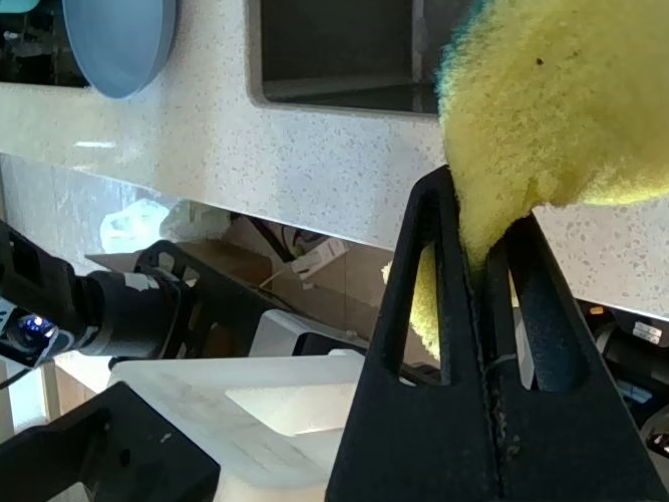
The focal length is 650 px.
Could you estimate how far the spot at (168, 272) is from the camera?
Answer:
approximately 29.1 inches
Give me the range from the camera to the spot at (253, 243).
Answer:
approximately 81.9 inches
How far does the spot at (299, 176) lie from the point of view of this shot?
Answer:
approximately 21.5 inches
What's the camera depth reading for the spot at (11, 82)?
Answer:
approximately 37.3 inches
